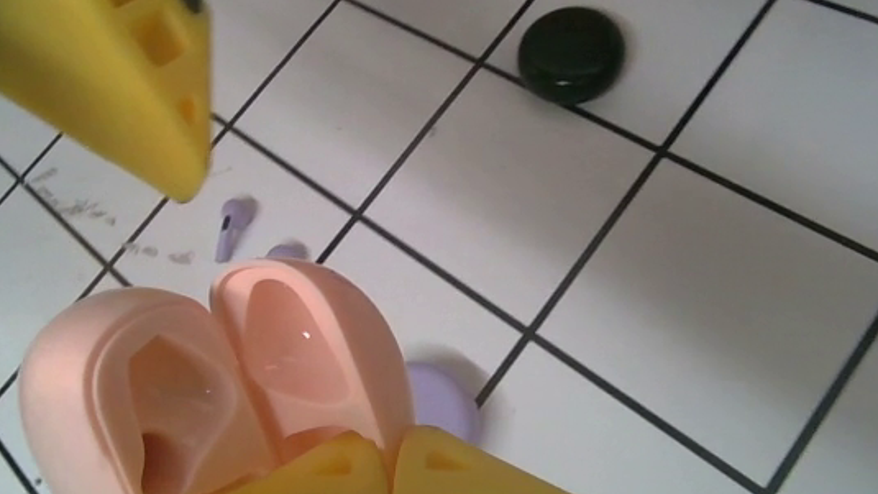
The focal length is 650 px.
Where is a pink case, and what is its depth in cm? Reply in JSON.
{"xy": [160, 402], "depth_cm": 8.2}
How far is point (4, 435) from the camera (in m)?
0.33
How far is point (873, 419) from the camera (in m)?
0.23
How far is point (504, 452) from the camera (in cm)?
25.5
